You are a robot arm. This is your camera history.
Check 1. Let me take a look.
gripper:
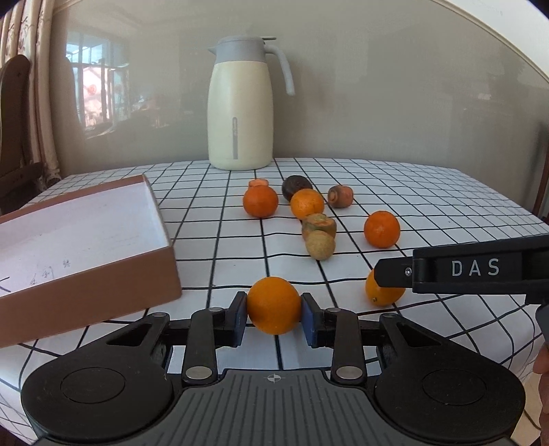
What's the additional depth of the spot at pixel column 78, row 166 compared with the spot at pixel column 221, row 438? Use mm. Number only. 503
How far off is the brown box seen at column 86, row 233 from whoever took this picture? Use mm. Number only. 251
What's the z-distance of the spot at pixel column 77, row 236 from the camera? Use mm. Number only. 245
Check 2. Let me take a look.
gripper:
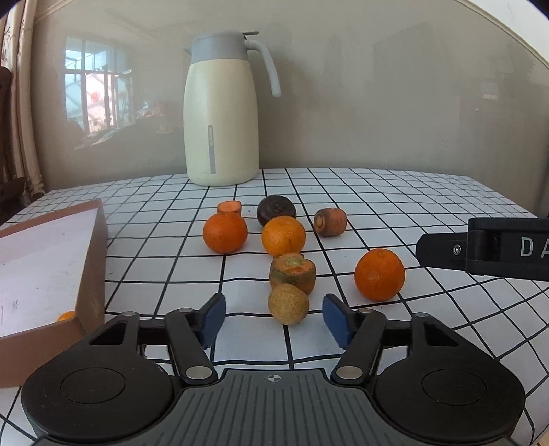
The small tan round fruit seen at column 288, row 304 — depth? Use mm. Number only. 153
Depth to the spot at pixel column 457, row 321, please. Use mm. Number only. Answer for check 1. 155
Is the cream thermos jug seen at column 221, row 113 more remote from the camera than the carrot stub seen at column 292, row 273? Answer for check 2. yes
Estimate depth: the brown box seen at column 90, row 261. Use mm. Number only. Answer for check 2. 155
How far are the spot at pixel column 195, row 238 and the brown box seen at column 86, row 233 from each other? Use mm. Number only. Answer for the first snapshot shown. 147
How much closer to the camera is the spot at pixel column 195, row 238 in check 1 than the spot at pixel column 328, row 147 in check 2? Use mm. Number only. 272
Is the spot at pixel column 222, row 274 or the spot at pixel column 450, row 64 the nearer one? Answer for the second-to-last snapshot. spot at pixel column 222, row 274
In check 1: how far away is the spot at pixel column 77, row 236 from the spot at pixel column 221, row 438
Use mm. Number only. 312
